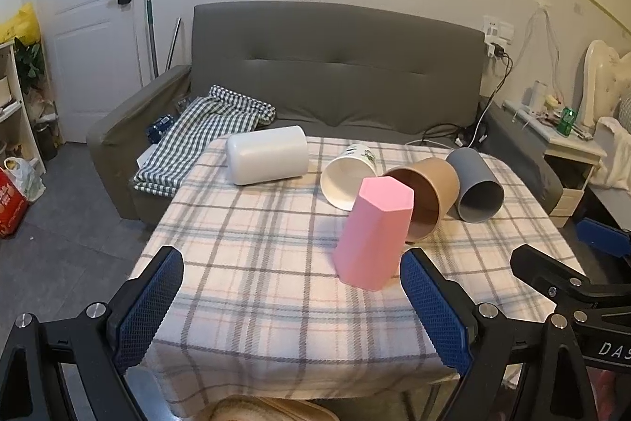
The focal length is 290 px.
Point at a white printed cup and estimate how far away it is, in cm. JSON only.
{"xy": [349, 175], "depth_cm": 34.4}
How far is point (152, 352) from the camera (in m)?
0.201
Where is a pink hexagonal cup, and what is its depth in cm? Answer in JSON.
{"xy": [372, 232], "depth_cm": 22.7}
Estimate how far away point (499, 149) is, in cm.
81.7
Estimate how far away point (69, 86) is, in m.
1.317
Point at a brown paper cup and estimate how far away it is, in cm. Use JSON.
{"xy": [426, 197], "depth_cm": 35.8}
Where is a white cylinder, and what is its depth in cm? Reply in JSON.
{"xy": [267, 154], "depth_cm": 36.8}
